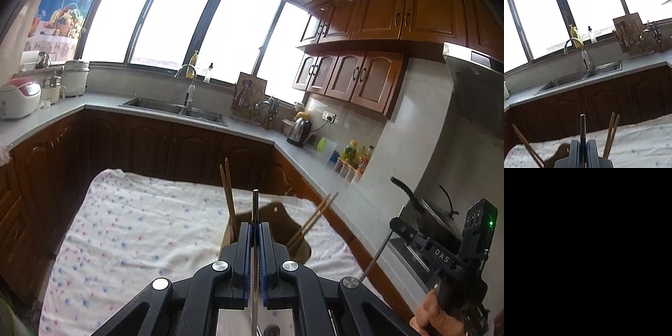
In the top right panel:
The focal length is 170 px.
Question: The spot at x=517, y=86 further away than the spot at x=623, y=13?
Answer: yes

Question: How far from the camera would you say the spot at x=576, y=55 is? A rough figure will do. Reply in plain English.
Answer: Relative to the camera, the spot at x=576, y=55 sits at a depth of 1.9 m.

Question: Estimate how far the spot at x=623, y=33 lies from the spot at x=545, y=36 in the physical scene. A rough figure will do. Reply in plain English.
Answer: The spot at x=623, y=33 lies at a distance from the spot at x=545, y=36 of about 1.0 m.

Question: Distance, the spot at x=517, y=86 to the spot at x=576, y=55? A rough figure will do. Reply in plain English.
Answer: A straight line from the spot at x=517, y=86 to the spot at x=576, y=55 would be 0.9 m long.

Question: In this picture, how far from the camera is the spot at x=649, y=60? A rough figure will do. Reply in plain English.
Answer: The spot at x=649, y=60 lies at roughly 1.3 m from the camera.

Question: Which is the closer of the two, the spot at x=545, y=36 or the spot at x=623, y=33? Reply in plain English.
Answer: Of the spot at x=545, y=36 and the spot at x=623, y=33, the one in front from the camera's view is the spot at x=623, y=33.

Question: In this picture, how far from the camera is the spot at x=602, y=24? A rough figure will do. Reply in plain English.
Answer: The spot at x=602, y=24 appears at a camera distance of 1.9 m.

